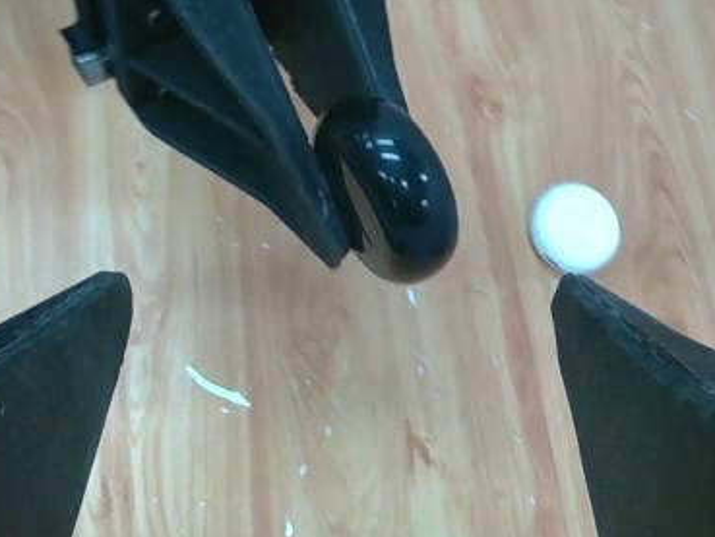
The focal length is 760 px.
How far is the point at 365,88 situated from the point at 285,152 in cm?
2.8

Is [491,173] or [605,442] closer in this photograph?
[605,442]

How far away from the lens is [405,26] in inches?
16.98

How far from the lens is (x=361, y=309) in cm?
38.6

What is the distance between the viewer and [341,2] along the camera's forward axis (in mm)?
185

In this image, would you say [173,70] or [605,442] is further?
[173,70]

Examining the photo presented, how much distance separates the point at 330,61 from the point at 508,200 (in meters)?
0.234

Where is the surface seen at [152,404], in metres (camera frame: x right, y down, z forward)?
(-0.094, 0.061, 0.355)

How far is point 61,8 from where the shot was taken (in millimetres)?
392

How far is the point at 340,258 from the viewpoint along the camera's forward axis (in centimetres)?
20.1

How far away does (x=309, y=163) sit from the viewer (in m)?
0.188

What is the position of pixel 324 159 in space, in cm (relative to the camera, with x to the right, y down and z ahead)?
(-0.8, -2.7, 18.7)

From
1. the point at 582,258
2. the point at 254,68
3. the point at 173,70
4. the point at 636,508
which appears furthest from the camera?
the point at 582,258

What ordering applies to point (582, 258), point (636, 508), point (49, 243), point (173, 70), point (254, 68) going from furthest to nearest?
point (582, 258), point (49, 243), point (173, 70), point (254, 68), point (636, 508)

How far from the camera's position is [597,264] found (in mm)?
398

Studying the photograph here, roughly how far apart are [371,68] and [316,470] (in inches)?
8.89

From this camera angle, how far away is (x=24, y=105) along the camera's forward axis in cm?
37.6

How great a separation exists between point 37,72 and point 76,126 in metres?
0.036

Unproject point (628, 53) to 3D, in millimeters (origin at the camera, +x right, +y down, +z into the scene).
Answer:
(171, -135, 459)

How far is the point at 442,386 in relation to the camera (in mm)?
384

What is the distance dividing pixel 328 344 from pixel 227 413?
5.8cm

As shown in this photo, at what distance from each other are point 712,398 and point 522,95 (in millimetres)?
372
